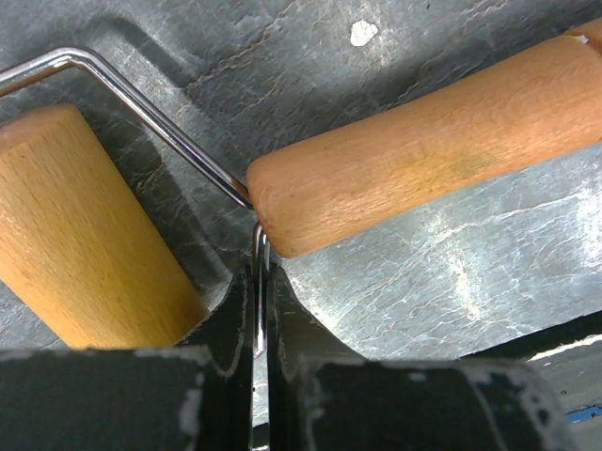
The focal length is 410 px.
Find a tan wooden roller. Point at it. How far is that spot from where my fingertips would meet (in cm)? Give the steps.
Where the fingertips would meet: at (262, 277), depth ≈ 14.9 cm
Tan wooden roller: at (570, 93), depth ≈ 9.0 cm
Ahead = object depth − fingertip depth = 9.0 − 14.9 = -5.9 cm
Right of the fingertips ≈ 7.0 cm
Down from the fingertips ≈ -4.8 cm
Distance = √(ahead² + right² + down²) = √((-5.9)² + 7.0² + (-4.8)²) = 10.3 cm
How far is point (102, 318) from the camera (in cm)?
10.9
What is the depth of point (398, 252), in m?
0.150
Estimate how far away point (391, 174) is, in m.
0.095
